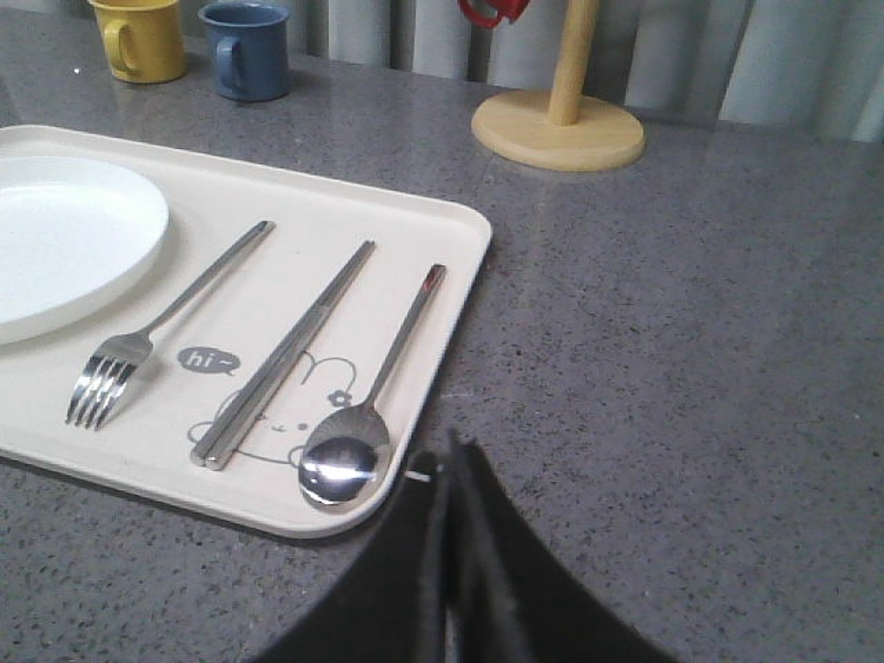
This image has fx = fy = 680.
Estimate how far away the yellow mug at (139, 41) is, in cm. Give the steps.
Real size ≈ 6.9 cm
Endpoints: (104, 41), (183, 41)
Size in the image = 183 - 104 = 79 px
Depth = focal length * real size / size in the image = 680 * 6.9 / 79 = 59.4 cm
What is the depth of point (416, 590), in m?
0.073
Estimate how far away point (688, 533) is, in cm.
28.0
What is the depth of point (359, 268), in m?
0.411
